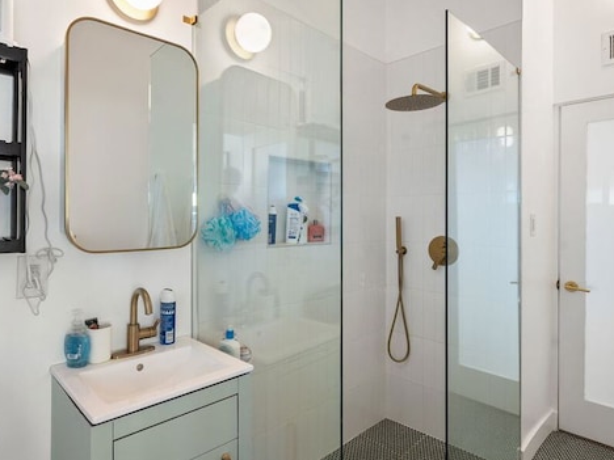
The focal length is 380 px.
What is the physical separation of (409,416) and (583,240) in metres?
1.51

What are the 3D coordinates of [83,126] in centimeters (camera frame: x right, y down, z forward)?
(-78, -36, 127)

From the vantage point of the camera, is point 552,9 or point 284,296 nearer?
point 284,296

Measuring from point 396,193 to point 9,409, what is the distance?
2158 mm

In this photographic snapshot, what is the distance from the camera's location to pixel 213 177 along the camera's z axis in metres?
1.60

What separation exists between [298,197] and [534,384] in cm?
185

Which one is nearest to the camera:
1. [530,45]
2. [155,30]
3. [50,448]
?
[50,448]

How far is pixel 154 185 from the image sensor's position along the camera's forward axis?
1.48m

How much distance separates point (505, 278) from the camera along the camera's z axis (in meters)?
1.99

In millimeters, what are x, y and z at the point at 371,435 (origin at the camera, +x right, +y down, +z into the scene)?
(388, 1260, 2398)

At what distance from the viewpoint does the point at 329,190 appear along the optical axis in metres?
1.50

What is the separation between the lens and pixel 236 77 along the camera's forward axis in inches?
61.6

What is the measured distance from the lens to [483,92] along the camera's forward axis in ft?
5.97

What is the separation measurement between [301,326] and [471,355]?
80 cm

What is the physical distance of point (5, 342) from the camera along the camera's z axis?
113 centimetres

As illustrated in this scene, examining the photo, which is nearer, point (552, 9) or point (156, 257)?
point (156, 257)

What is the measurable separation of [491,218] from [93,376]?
182 centimetres

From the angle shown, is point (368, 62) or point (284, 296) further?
point (368, 62)

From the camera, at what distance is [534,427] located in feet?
7.69

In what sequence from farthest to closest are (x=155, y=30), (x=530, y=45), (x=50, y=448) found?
(x=530, y=45), (x=155, y=30), (x=50, y=448)

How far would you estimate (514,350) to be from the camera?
2043 millimetres

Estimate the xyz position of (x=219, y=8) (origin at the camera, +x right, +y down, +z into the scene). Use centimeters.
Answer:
(-37, -95, 159)

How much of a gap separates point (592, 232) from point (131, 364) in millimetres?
2622
